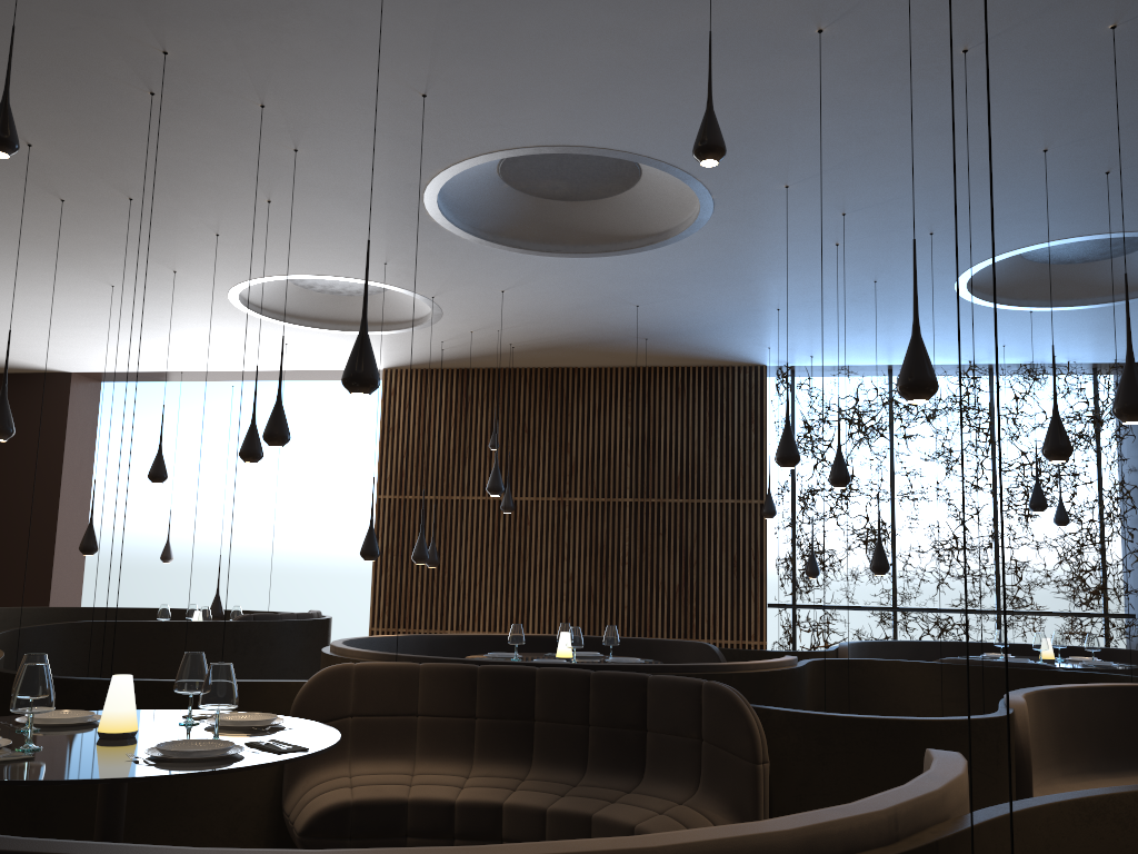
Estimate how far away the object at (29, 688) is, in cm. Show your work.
Endpoints: (33, 652), (33, 715)
Physical size ≈ 24.8 cm
Size in pixels = 715 - 652 = 63 px
Focal length ≈ 990 px
Distance = focal length × physical size / size in pixels = 990 × 24.8 / 63 = 389.7 cm
